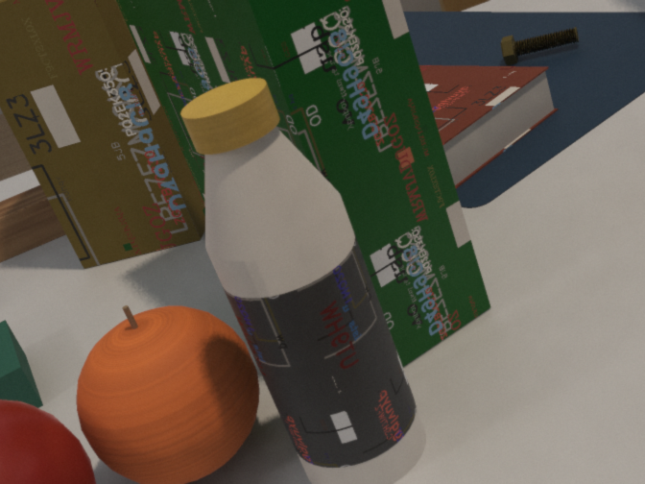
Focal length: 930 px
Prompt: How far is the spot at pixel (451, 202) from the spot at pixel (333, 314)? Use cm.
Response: 10.8 centimetres.

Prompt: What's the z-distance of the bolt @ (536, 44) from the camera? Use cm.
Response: 68.7 centimetres.

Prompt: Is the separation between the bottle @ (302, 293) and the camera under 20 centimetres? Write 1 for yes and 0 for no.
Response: 0

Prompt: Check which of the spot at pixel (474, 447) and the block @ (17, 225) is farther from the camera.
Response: The block @ (17, 225).

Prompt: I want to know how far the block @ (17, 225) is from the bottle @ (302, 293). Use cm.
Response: 43.4 centimetres.

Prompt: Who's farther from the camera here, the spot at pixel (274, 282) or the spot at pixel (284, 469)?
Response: The spot at pixel (284, 469).

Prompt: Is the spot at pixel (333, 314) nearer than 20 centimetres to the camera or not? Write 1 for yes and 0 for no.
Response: 0

